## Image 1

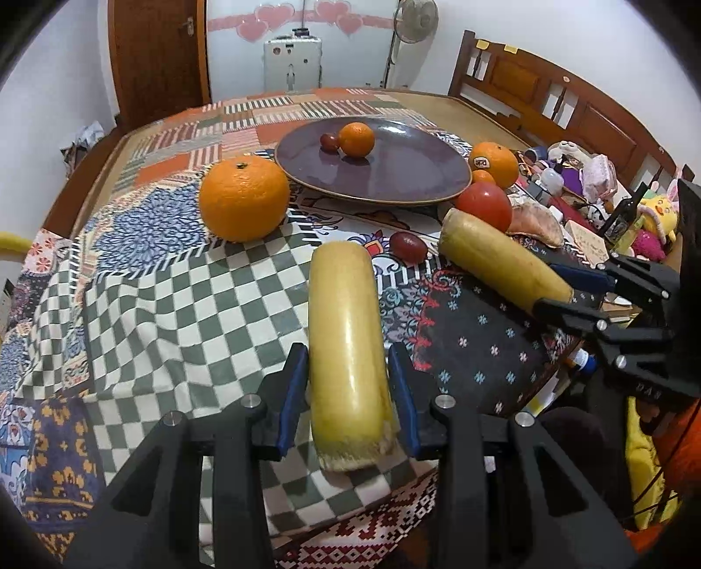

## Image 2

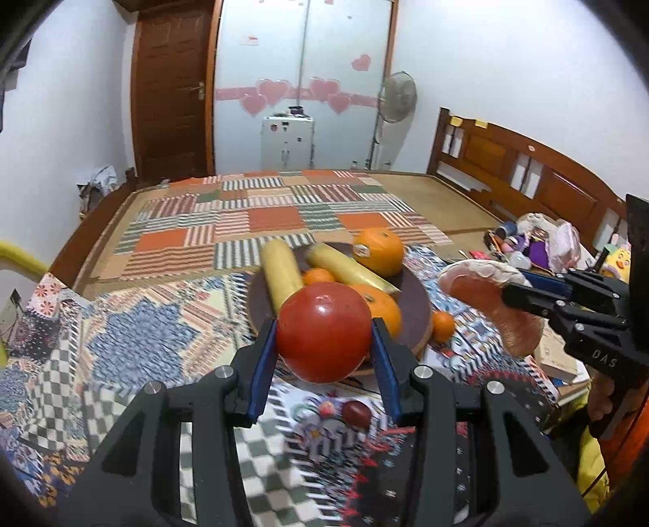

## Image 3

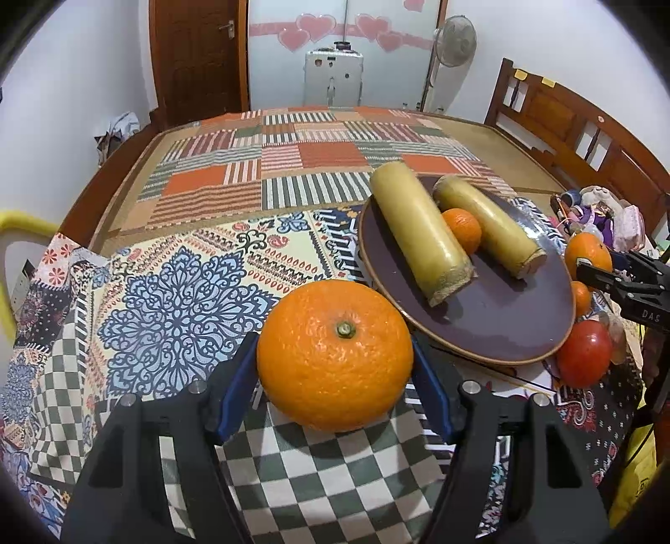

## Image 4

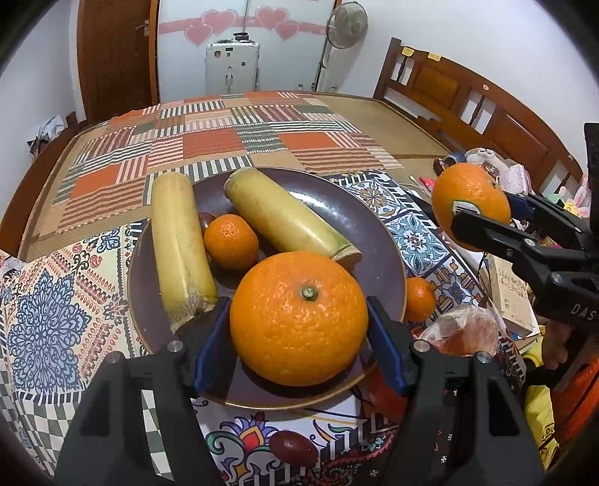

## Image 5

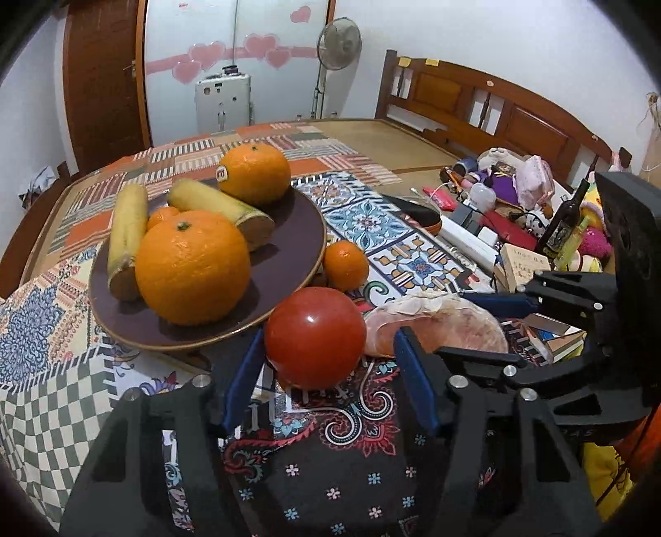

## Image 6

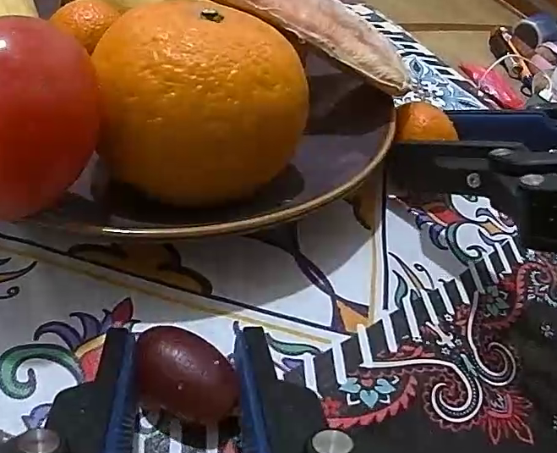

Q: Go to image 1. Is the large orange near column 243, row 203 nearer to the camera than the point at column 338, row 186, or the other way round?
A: The large orange near column 243, row 203, by the look of it.
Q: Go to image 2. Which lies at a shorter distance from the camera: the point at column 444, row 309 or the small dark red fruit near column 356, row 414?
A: The small dark red fruit near column 356, row 414 is nearer the lens.
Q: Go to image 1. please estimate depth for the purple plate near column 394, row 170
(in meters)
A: Around 0.248 m.
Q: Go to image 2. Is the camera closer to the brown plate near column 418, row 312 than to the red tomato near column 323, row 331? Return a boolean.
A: False
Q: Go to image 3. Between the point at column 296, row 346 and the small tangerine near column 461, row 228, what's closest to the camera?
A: The nearer one is the point at column 296, row 346.
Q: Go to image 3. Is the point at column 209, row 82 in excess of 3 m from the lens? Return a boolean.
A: False
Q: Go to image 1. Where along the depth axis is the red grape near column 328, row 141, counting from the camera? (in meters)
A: I'd estimate 0.255 m.
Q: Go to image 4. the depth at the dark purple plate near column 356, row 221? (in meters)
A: 0.191 m or so.
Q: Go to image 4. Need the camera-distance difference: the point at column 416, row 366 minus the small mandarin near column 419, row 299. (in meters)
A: -0.074 m.
